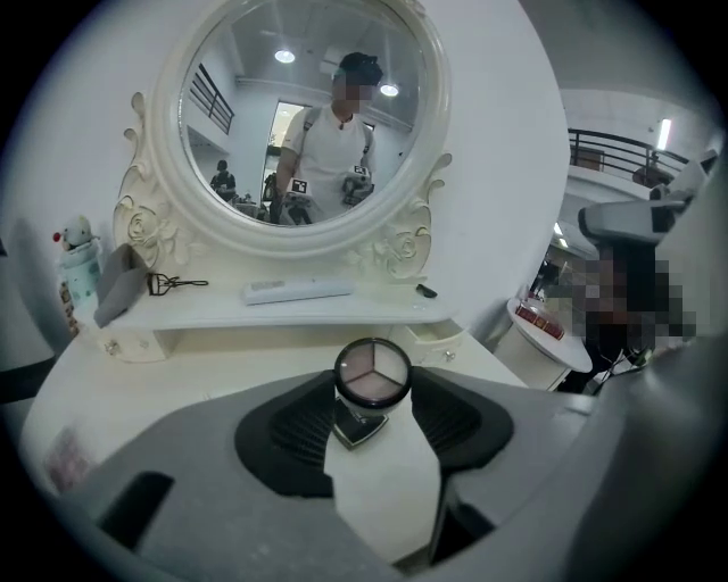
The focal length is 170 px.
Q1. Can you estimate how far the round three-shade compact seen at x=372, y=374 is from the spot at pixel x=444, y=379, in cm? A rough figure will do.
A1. 4 centimetres

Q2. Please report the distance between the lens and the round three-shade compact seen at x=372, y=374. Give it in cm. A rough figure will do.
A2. 9 centimetres

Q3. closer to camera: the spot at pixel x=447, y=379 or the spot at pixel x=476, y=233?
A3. the spot at pixel x=447, y=379

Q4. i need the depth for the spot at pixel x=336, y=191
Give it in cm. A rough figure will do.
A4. 31 centimetres

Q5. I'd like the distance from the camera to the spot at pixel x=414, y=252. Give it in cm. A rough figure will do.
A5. 38 centimetres

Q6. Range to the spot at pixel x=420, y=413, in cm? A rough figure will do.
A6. 8 centimetres

